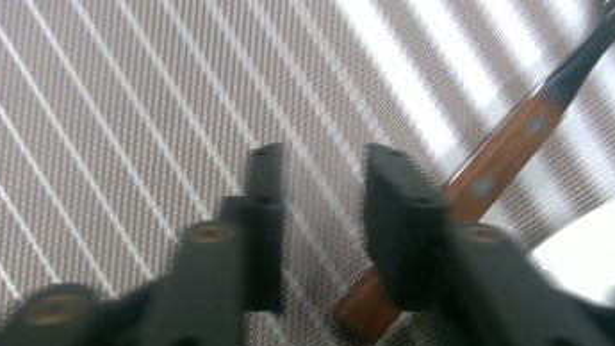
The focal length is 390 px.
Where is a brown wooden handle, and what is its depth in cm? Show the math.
Pixel: (473, 189)
Edge pixels: (483, 143), (517, 172)
Size in pixels = √((517 − 483)² + (172 − 143)²) = 45 px
Physical size ≈ 1.5 cm
Depth = focal length × physical size ÷ size in pixels = 390 × 1.5 ÷ 45 = 13.0 cm
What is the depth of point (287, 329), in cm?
12.4
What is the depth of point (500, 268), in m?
0.07
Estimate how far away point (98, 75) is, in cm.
12.3
